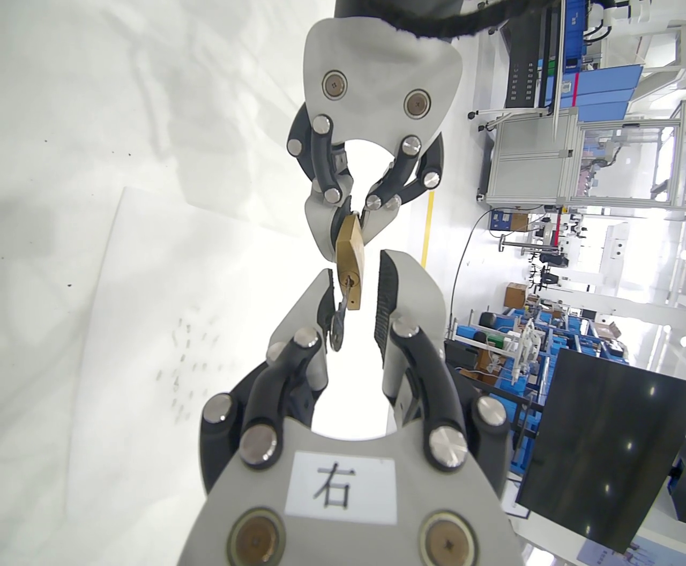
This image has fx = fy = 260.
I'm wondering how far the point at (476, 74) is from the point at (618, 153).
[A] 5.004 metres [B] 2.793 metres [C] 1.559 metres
[C] 1.559 metres

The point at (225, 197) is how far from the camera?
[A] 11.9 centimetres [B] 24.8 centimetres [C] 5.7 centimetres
[B] 24.8 centimetres

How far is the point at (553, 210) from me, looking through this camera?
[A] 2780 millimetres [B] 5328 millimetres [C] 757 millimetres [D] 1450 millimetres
[A] 2780 millimetres

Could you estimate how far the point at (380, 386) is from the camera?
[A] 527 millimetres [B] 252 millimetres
[A] 527 millimetres

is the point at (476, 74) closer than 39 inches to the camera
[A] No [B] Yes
[A] No

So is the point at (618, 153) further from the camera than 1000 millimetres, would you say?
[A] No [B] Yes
[B] Yes

